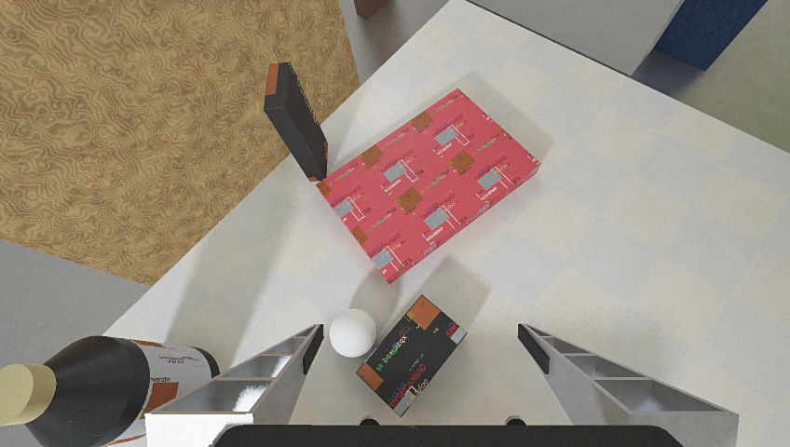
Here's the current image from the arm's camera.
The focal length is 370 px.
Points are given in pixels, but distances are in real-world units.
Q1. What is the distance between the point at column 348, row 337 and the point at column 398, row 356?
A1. 1.7 inches.

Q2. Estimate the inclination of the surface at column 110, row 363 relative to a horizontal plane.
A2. 54 deg.

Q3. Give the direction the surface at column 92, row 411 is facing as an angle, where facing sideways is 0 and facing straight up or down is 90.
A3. 36 deg.

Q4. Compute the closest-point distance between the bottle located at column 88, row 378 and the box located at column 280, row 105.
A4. 7.5 inches.

